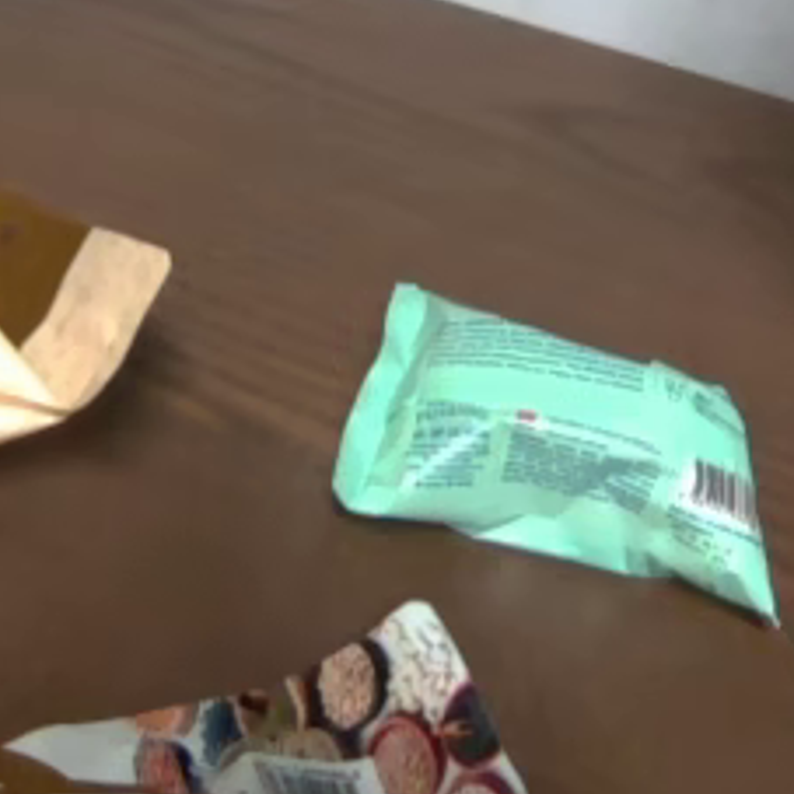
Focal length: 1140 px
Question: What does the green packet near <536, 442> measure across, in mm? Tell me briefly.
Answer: The span of the green packet near <536, 442> from edge to edge is 57 millimetres.

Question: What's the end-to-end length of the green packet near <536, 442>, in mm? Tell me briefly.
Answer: Measured end to end, the green packet near <536, 442> is approximately 109 millimetres.

